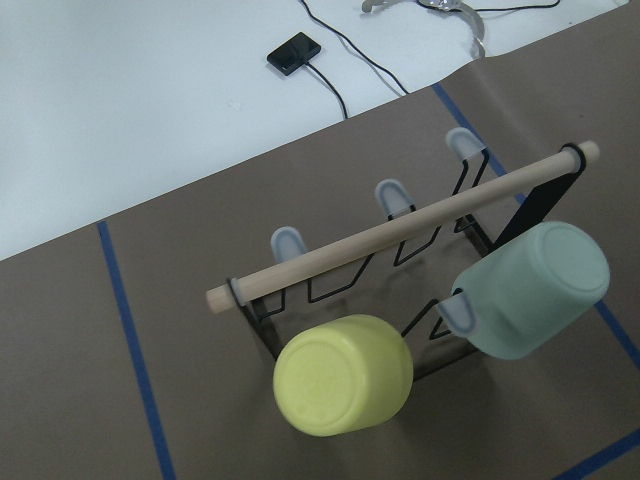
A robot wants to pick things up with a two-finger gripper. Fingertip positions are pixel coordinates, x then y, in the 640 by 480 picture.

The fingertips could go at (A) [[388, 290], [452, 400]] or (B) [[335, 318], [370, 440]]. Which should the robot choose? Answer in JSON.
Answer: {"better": "B", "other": "misses"}

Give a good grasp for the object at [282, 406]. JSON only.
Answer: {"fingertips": [[323, 313], [381, 443]]}

